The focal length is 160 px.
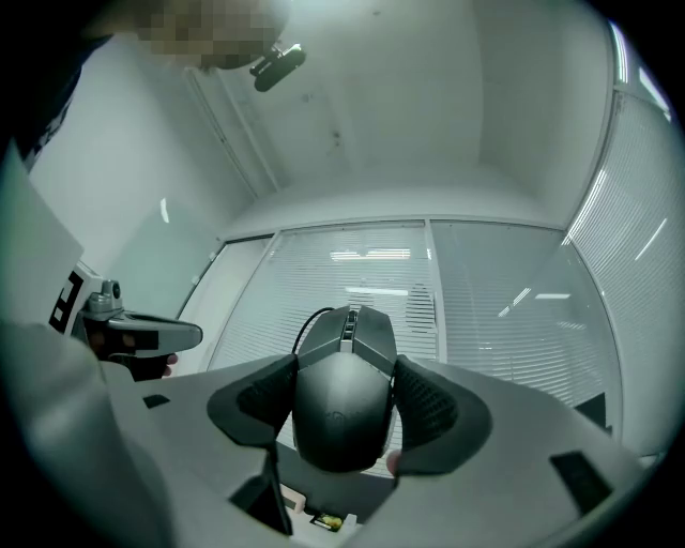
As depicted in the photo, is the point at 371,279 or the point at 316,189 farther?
the point at 316,189

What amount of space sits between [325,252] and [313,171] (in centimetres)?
188.7

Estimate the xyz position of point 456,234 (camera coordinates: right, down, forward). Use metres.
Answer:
(0.796, -0.282, 1.001)

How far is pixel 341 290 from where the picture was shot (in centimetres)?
98.1

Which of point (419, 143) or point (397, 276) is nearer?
point (397, 276)

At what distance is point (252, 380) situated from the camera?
0.203 feet

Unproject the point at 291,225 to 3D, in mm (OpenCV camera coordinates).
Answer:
(-531, -502, 1570)

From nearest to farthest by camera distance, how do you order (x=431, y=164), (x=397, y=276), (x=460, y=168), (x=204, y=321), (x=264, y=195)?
1. (x=397, y=276)
2. (x=204, y=321)
3. (x=460, y=168)
4. (x=431, y=164)
5. (x=264, y=195)

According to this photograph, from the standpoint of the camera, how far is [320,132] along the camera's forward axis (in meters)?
1.88

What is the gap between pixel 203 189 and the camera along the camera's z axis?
1.72m

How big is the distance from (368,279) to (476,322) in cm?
63.0

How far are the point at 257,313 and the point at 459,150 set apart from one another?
293.9 cm

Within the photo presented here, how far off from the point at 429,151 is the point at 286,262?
7.509ft

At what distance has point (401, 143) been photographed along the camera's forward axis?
1.75m

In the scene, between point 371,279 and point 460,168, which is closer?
point 371,279

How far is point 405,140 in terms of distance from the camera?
170.6 centimetres

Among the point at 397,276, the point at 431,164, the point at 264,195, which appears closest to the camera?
the point at 397,276

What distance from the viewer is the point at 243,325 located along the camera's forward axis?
1.00m

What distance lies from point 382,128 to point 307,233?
5.695 ft

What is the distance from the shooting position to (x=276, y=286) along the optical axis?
1.15 m

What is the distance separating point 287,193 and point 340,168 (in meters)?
0.89

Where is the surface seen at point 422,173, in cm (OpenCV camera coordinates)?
(91.6, -118.2, 161.9)

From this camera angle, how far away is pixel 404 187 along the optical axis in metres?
1.49
